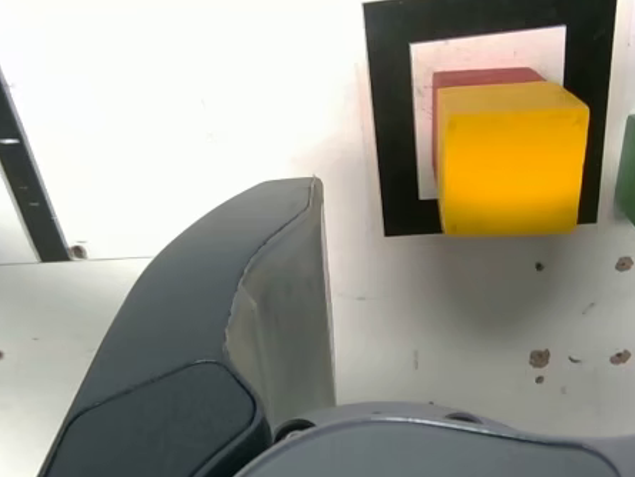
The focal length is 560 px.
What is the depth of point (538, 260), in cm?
26.7
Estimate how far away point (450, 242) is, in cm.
26.9
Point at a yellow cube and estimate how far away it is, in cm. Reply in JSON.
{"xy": [511, 142], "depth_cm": 16.2}
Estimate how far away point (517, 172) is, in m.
0.166
